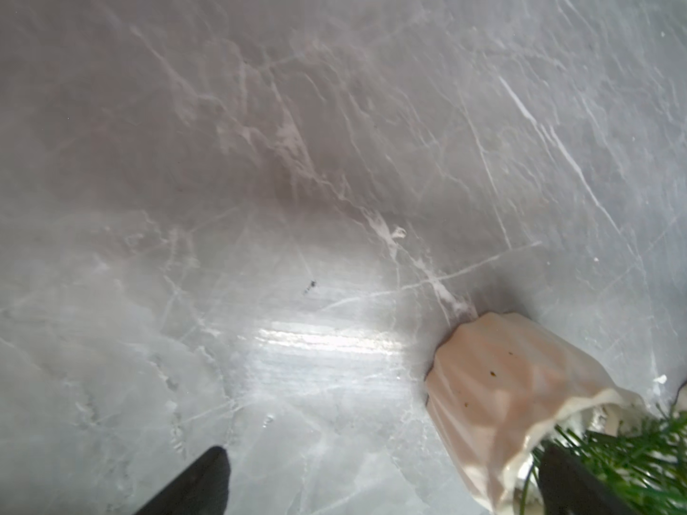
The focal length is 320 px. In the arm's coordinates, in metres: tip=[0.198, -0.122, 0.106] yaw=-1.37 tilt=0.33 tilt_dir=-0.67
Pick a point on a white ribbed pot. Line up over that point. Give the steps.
White ribbed pot: at (509, 380)
Spot straight below the gripper: (346, 332)
Gap right in the picture ≈ 0.066 m
Gap up in the picture ≈ -0.005 m
Picture right, in the arm's axes = (cos(yaw), sin(yaw)) = (cos(-1.37), sin(-1.37)) = (0.199, -0.980)
Picture up, in the arm's axes = (-sin(yaw), cos(yaw)) = (0.980, 0.199)
Move = gap right · picture right + gap up · picture up = 0.066 · (0.199, -0.980) + (-0.005) · (0.980, 0.199) = (0.008, -0.066) m
Target = tip + move = (0.198, -0.122) + (0.008, -0.066) = (0.206, -0.188) m
Distance to move = √(0.008² + (-0.066)²) = 0.066 m
Already lined up (within 0.02 m)? 0.066 ≥ 0.02, so no
